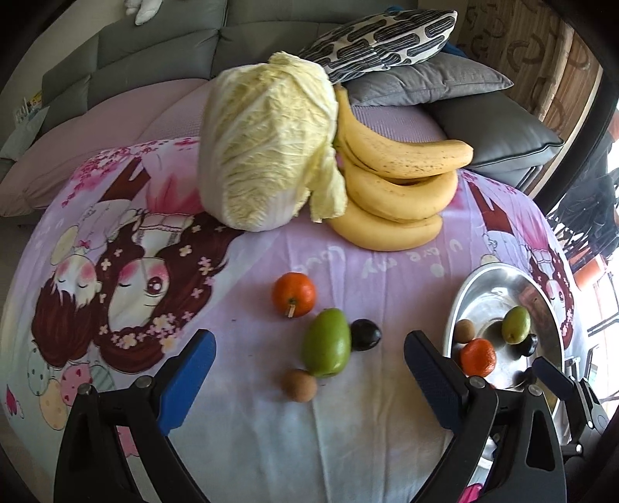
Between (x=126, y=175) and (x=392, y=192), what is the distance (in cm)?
39.0

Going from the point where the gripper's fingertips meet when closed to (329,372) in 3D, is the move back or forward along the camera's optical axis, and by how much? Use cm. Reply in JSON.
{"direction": "forward", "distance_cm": 3.5}

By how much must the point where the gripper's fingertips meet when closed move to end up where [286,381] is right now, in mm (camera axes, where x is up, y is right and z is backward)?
(-54, -17, -36)

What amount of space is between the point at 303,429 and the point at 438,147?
0.292 metres

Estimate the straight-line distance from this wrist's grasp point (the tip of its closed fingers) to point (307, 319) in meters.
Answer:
0.074

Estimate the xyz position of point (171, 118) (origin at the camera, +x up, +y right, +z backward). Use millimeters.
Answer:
(344, -319, -404)

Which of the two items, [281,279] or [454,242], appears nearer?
[281,279]

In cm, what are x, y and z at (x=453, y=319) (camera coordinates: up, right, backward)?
(-4.7, 13.1, -18.1)

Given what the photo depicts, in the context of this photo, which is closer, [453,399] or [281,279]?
[453,399]

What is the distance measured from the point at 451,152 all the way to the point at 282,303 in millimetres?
232

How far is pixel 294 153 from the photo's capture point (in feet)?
0.474

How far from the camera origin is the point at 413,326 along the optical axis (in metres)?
0.207

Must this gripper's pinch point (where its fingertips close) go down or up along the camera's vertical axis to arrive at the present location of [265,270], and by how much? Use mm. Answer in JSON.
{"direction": "up", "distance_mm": 31}

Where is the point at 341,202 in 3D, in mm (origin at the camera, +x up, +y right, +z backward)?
(47, 24, -170)

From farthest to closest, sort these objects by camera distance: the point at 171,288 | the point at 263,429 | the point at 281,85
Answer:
1. the point at 171,288
2. the point at 263,429
3. the point at 281,85

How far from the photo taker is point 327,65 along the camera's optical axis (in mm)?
358

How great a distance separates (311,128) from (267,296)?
14.5cm

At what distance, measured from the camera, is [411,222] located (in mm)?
230

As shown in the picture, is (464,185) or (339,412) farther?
(464,185)

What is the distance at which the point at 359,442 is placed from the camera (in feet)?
0.501

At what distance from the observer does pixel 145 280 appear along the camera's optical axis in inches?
8.06

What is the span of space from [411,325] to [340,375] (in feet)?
0.275

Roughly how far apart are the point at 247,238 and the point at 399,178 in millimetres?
168

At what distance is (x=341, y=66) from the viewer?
0.352m

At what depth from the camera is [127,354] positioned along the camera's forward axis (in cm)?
16.8

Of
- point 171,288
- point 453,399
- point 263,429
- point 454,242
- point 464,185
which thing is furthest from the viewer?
point 464,185

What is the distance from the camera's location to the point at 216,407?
0.159 m
